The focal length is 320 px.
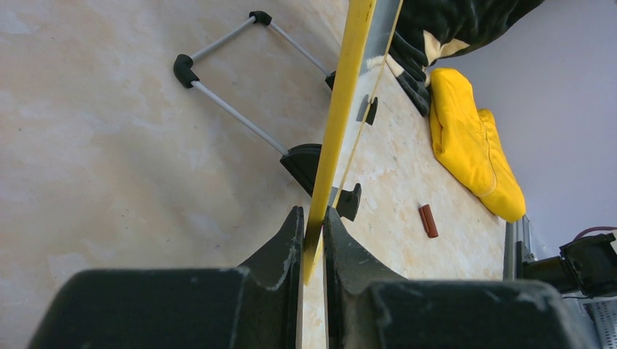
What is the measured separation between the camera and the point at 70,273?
132 mm

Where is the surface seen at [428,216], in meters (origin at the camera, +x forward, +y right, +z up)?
(0.390, 0.143, -0.052)

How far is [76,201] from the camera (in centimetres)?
14.5

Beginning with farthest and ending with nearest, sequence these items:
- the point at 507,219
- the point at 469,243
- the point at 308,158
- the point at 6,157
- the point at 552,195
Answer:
the point at 552,195, the point at 507,219, the point at 469,243, the point at 308,158, the point at 6,157

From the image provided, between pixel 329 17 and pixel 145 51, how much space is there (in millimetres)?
331

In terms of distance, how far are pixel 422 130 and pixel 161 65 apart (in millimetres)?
440

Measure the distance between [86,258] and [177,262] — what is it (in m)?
0.041

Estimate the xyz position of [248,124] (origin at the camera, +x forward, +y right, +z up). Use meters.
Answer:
(0.240, -0.050, 0.038)

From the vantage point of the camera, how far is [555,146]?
74.6 cm

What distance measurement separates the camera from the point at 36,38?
16.3 cm

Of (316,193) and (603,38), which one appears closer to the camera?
(316,193)

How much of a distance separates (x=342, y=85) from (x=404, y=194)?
309 mm

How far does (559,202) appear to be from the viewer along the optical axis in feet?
2.568

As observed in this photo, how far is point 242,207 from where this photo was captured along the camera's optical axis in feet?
0.684

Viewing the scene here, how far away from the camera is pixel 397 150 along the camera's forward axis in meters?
0.427

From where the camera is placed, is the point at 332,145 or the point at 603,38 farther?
the point at 603,38

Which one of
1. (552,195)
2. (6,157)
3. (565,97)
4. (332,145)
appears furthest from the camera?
(552,195)

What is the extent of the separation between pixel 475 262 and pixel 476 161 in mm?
190

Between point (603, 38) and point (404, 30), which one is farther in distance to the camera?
point (603, 38)

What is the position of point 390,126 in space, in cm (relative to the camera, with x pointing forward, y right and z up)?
(44.6, 10.9, 6.9)

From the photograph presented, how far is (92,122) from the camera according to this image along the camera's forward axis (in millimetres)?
164

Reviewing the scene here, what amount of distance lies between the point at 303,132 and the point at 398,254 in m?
0.154

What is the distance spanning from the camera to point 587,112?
696mm
